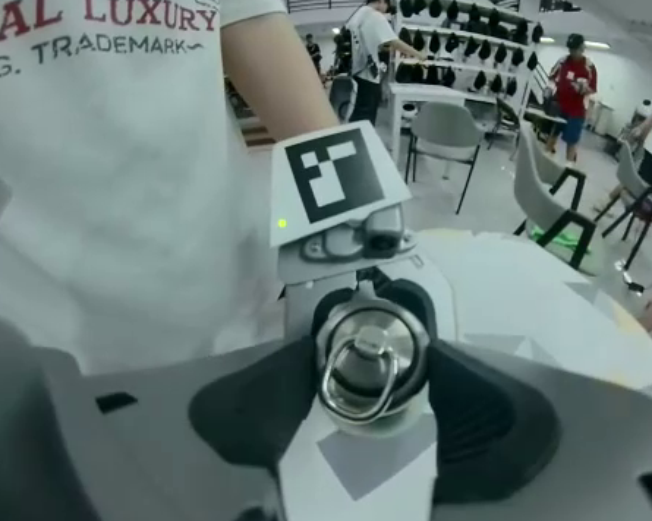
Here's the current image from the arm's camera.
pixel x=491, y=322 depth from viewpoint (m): 0.21
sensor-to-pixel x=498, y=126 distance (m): 1.91
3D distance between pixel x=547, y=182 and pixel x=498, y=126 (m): 2.14
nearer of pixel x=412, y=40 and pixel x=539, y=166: pixel x=539, y=166
